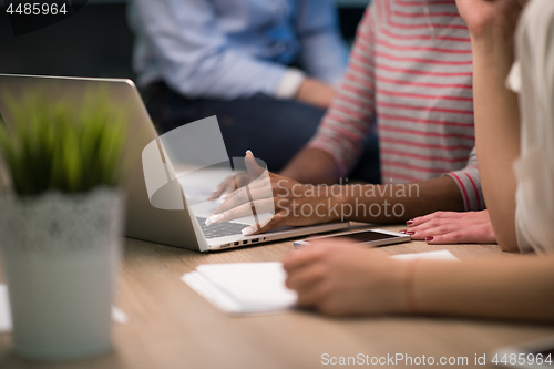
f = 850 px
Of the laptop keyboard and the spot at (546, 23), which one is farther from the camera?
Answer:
laptop keyboard
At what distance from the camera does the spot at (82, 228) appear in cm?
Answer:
82.0
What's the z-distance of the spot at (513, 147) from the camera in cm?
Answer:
111.1
